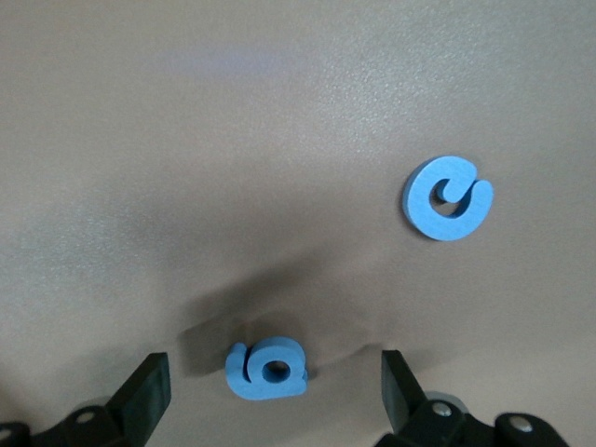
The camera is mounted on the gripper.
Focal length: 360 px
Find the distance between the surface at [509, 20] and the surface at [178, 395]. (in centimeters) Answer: Roughly 20.3 centimeters.
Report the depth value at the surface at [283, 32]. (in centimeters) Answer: Approximately 13.3 centimeters.
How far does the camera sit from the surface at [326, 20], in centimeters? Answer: Around 13.2 centimeters.
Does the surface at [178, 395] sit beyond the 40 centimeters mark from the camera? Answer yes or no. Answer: No.
